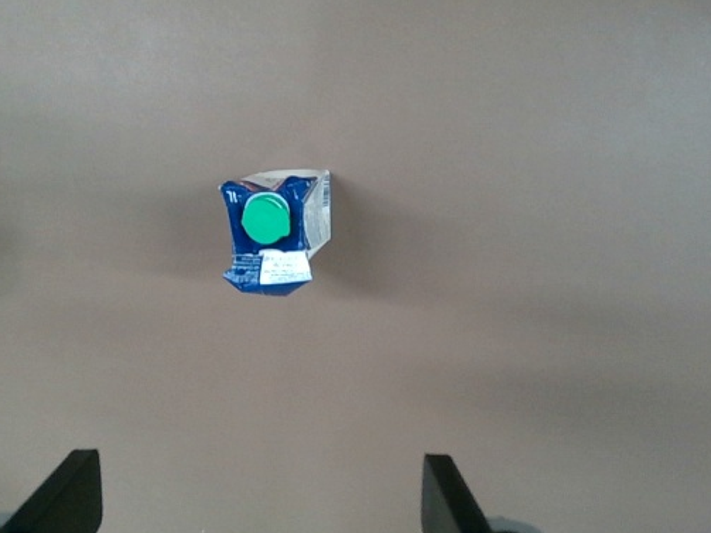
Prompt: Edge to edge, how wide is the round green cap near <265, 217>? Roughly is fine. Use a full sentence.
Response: The real width of the round green cap near <265, 217> is roughly 3 centimetres.

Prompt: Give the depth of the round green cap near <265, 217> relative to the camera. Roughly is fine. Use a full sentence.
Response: Measured from the camera, the round green cap near <265, 217> is 36 centimetres away.

